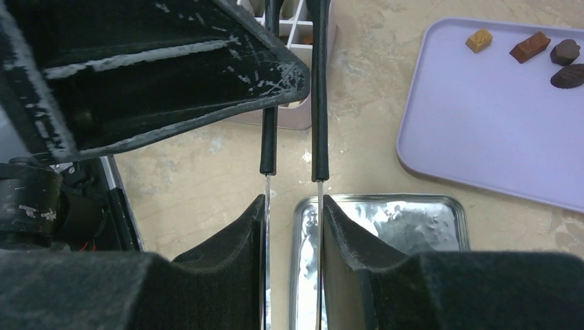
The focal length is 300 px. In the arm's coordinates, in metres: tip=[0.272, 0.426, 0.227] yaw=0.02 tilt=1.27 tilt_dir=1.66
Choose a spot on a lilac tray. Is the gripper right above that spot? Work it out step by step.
Lilac tray: at (492, 135)
Where the gripper would land: (294, 200)
Offset right in the image ≈ 0.188 m
Offset up in the image ≈ 0.120 m
Image right, in the arm's axes = (cos(yaw), sin(yaw)) = (cos(0.02), sin(0.02)) = (1.000, 0.020)
Image up, in the arm's axes = (-sin(yaw), cos(yaw)) = (-0.020, 1.000)
Move = offset right × image right + offset up × image up = 0.188 × (1.000, 0.020) + 0.120 × (-0.020, 1.000) = (0.186, 0.124) m
Goal = tip + move = (0.272, 0.426) + (0.186, 0.124) = (0.458, 0.550) m
Distance to move = √(0.186² + 0.124²) = 0.224 m
Lined up (within 0.02 m)? 0.224 ≥ 0.02, so no
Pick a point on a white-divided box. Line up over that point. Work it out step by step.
White-divided box: at (295, 119)
Where the gripper would land: (294, 200)
Offset right in the image ≈ -0.040 m
Offset up in the image ≈ 0.155 m
Image right, in the arm's axes = (cos(yaw), sin(yaw)) = (cos(0.02), sin(0.02)) = (1.000, 0.020)
Image up, in the arm's axes = (-sin(yaw), cos(yaw)) = (-0.020, 1.000)
Move = offset right × image right + offset up × image up = -0.040 × (1.000, 0.020) + 0.155 × (-0.020, 1.000) = (-0.043, 0.154) m
Goal = tip + move = (0.272, 0.426) + (-0.043, 0.154) = (0.229, 0.580) m
Distance to move = √((-0.043)² + 0.154²) = 0.160 m
Lined up already (within 0.02 m)? 0.160 ≥ 0.02, so no
